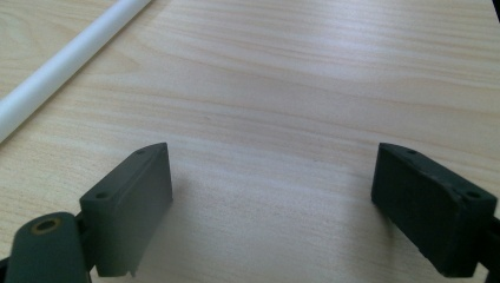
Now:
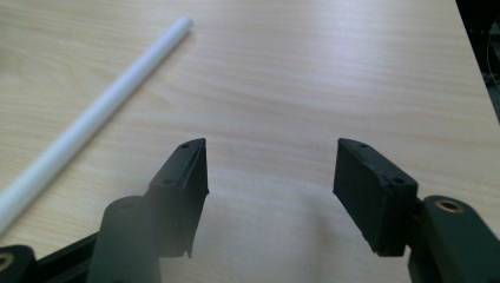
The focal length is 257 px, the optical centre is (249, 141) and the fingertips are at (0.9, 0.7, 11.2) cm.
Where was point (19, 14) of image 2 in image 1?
out of view
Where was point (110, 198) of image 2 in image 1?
[63, 172]
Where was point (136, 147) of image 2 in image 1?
[97, 114]
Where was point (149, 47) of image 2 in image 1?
[117, 2]
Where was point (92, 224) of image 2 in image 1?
[40, 201]
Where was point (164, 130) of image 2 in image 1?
[132, 95]
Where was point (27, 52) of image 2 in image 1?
out of view
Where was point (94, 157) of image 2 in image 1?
[48, 124]
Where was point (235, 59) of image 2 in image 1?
[219, 17]
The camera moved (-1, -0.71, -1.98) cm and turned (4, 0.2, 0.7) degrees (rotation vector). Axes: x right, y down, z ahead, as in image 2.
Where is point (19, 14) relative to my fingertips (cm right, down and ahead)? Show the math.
Match in image 1: out of view, so can't triangulate
Estimated depth ≈ 21.2 cm
Right of the camera = (x − centre x) × depth ÷ focal length = (19 − 249) × 21.2 ÷ 257 = -19.0 cm
Down from the camera = (y − centre y) × depth ÷ focal length = (14 − 141) × 21.2 ÷ 257 = -10.5 cm
From the fingertips = (right, down, depth) − fingertips = (-19.0, -10.5, 21.2) − (0.9, 0.7, 11.2) = (-19.9, -11.2, 10.0) cm
Would the fingertips close on that exact spot? no
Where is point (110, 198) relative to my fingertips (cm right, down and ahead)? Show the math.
Match in image 1: (63, 172)
Lens distortion: small
Corrected for the turn = (63, 172) rotated by (-4, -0.2, -0.7) degrees = (60, 193)
Parallax in x = 60 − 110 = -50 px
Pixels from centre = 60 − 249 = -189 px
Depth = (focal length × move right − pixels from centre × move ahead) ÷ parallax = (257 × (-1) − (-189) × (-1.98)) ÷ (-50) = (-257 − 374.22) ÷ (-50) = -631.22 ÷ (-50) = 12.6 cm
Right of the camera = (x − centre x) × depth ÷ focal length = (110 − 249) × 12.6 ÷ 257 = -6.8 cm
Down from the camera = (y − centre y) × depth ÷ focal length = (198 − 141) × 12.6 ÷ 257 = 2.8 cm
From the fingertips = (right, down, depth) − fingertips = (-6.8, 2.8, 12.6) − (0.9, 0.7, 11.2) = (-7.7, 2.1, 1.4) cm
Would the fingertips close on that exact spot? no
